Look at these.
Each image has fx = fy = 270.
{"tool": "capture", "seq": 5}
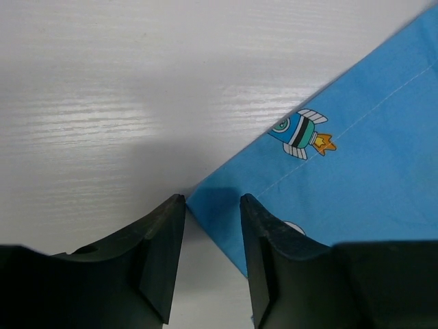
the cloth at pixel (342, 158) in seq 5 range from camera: 0.15 meters.
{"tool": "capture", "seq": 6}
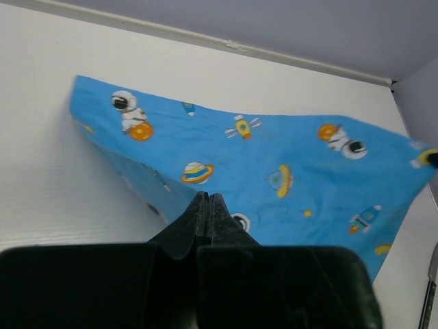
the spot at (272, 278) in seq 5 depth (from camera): 0.06 meters.
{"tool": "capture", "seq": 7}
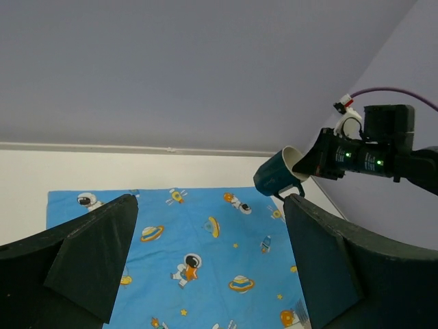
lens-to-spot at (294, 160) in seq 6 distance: 0.46 meters.
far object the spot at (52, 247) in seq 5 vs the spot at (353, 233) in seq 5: The spot at (353, 233) in seq 5.
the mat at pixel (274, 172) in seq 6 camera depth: 0.45 meters.
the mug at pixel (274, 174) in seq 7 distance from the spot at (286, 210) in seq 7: 0.43 meters.
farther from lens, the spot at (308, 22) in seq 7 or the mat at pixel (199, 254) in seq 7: The spot at (308, 22) in seq 7.
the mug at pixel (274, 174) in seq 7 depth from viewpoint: 0.57 meters.
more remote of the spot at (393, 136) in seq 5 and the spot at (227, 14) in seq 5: The spot at (393, 136) in seq 5.
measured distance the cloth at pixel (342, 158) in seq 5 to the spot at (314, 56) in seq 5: 0.06 meters.
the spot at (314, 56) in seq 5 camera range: 0.14 meters.
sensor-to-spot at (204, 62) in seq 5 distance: 0.13 meters.
